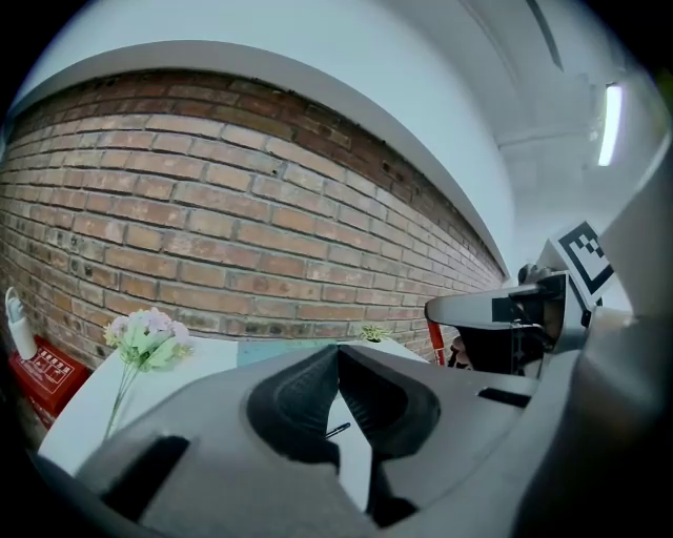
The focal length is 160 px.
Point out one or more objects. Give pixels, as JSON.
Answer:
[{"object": "pen", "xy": [339, 431]}]

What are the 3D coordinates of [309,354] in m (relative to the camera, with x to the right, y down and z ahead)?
(-0.017, 0.054, 0.090)

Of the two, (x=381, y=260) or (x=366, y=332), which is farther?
(x=381, y=260)

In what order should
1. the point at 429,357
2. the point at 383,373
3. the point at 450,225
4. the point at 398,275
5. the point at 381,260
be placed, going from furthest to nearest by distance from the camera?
the point at 429,357 > the point at 450,225 > the point at 398,275 > the point at 381,260 > the point at 383,373

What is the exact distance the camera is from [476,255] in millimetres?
1044

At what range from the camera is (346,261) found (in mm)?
473

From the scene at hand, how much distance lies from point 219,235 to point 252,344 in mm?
256

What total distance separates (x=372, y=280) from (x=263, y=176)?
447 mm

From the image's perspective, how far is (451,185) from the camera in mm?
542

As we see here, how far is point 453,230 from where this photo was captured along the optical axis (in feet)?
2.579

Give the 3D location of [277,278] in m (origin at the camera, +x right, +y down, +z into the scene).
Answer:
(-0.151, 0.027, 0.385)

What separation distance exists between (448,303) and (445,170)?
60.8 centimetres

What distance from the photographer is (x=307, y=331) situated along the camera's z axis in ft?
1.446

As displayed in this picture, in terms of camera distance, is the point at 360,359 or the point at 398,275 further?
the point at 398,275

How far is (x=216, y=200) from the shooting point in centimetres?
29.5

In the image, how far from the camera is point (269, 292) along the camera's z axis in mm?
380

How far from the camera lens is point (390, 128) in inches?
14.61

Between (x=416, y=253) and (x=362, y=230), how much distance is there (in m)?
0.304
